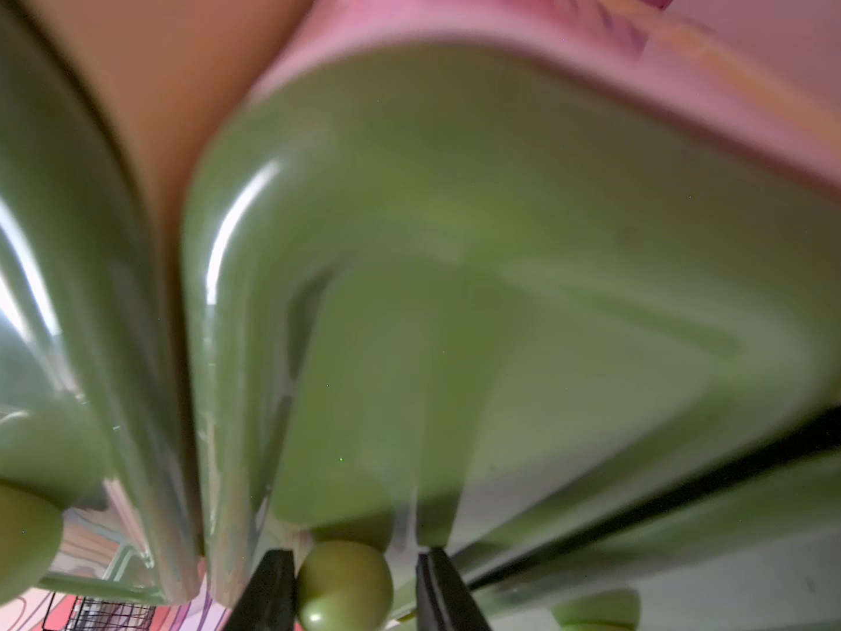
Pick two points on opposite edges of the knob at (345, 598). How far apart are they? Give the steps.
Actual span ~ 2.1 cm
Edges: (299, 598), (393, 598)
Span in the image = 393 - 299 = 94 px
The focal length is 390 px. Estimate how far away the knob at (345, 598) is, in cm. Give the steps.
Depth = focal length * actual span / span in the image = 390 * 2.1 / 94 = 8.7 cm
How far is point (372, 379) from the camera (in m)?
0.057
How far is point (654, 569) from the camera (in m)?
0.083
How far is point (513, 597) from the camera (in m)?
0.103
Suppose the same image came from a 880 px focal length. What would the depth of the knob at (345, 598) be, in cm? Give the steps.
Depth = focal length * actual span / span in the image = 880 * 2.1 / 94 = 19.7 cm
